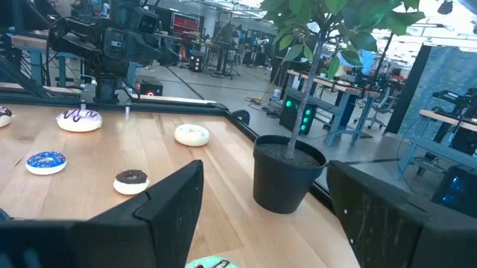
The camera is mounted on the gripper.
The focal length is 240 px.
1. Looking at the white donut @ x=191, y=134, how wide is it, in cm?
approx. 8.3 cm
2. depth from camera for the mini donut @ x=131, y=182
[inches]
approx. 14.4 in
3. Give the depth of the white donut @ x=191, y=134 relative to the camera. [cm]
approx. 57.1 cm
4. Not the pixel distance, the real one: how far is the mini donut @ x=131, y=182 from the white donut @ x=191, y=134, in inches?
approx. 8.8 in
